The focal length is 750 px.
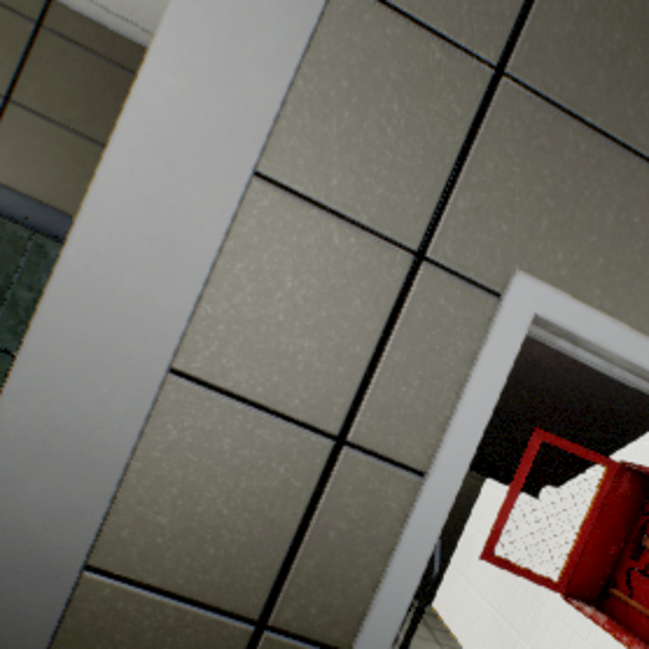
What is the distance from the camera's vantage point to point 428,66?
1.93 m

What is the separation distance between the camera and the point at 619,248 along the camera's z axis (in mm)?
1946

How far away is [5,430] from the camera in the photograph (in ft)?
5.82

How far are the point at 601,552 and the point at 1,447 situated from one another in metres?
4.16

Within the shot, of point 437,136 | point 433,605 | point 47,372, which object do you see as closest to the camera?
point 47,372

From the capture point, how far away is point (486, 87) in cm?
194

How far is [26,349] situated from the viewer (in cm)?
179

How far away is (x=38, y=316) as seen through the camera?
5.90 feet

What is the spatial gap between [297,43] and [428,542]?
3.98 ft

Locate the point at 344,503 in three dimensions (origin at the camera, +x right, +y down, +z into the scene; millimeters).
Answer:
(54, 454, 1848)

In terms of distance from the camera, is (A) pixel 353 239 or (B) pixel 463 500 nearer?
(A) pixel 353 239

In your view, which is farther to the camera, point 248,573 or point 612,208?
point 612,208

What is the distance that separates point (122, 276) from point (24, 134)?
3.90m

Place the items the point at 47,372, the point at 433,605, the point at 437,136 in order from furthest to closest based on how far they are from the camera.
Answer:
the point at 433,605
the point at 437,136
the point at 47,372

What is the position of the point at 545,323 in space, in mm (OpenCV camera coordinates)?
(580, 1, 1909)

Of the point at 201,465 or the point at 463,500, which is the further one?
the point at 463,500

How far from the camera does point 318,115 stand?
1904 mm

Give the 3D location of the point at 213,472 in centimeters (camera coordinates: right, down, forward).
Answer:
(-26, 37, 183)

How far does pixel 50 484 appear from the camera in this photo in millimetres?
1773

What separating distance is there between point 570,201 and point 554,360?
318 centimetres

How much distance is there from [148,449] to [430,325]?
0.74 meters

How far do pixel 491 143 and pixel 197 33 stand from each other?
0.71m

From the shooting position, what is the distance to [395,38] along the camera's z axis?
1931 millimetres
